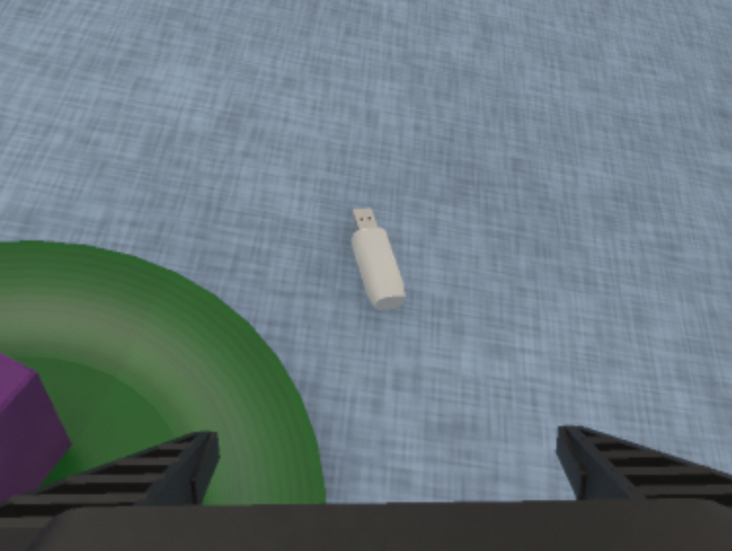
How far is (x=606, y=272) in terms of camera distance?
0.998 feet

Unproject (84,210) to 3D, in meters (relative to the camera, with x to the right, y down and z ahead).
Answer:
(-0.111, -0.026, 0.271)

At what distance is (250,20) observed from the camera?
359 millimetres

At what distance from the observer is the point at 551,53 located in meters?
0.39

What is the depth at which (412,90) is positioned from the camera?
35.1cm

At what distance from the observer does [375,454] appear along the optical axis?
0.23m

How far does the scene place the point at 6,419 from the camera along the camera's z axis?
167 millimetres

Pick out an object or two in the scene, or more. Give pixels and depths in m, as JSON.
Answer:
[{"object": "plug", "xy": [375, 262], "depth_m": 0.268}]

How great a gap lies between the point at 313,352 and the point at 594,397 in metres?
0.11

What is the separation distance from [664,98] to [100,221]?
313mm

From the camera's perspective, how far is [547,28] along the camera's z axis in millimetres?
409

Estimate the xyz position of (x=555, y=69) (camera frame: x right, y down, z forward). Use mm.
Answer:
(108, -116, 386)

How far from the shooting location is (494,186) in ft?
1.06
